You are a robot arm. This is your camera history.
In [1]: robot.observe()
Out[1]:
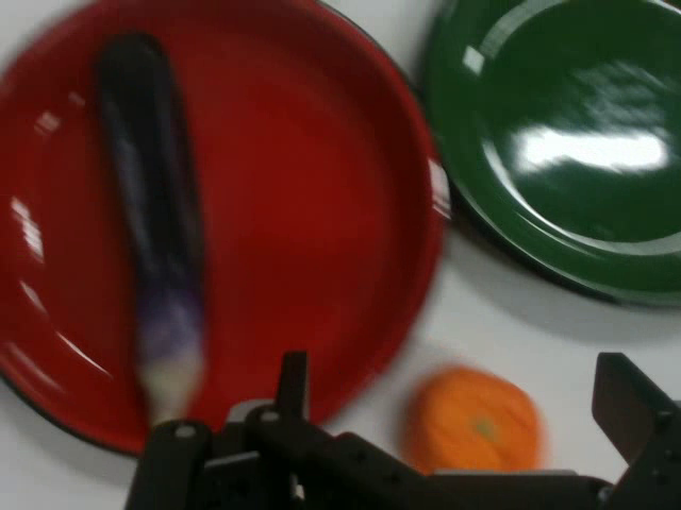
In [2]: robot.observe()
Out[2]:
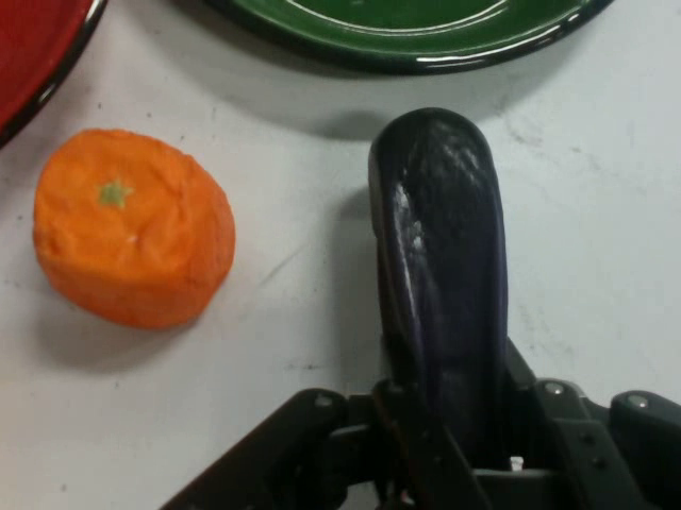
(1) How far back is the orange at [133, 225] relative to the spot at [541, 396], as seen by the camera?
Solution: 4.8 cm
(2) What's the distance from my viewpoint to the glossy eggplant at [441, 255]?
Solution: 16.7 cm
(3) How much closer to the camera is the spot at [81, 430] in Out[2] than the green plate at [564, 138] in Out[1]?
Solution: 13.6 cm
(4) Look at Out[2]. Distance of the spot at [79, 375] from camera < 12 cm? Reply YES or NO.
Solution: NO
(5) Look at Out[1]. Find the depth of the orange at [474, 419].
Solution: 28.3 cm
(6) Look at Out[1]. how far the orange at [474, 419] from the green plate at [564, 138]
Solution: 16.5 cm
